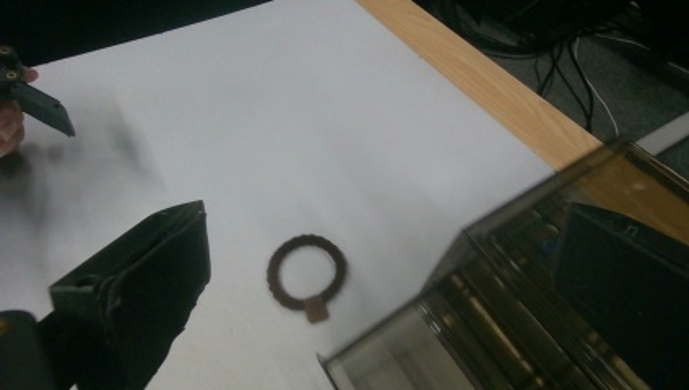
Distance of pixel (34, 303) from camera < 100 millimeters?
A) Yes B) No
B)

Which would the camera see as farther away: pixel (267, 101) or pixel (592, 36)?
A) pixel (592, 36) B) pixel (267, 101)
A)

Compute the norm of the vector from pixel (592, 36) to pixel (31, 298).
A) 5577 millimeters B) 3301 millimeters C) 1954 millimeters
C)

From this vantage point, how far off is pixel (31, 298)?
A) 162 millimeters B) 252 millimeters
B)

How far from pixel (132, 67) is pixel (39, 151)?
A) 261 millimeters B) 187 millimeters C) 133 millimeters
C)

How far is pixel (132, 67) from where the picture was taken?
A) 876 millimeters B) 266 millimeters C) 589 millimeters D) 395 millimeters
D)

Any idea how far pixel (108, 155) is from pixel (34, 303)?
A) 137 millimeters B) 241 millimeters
A)

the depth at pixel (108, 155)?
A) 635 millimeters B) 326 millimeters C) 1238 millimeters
B)

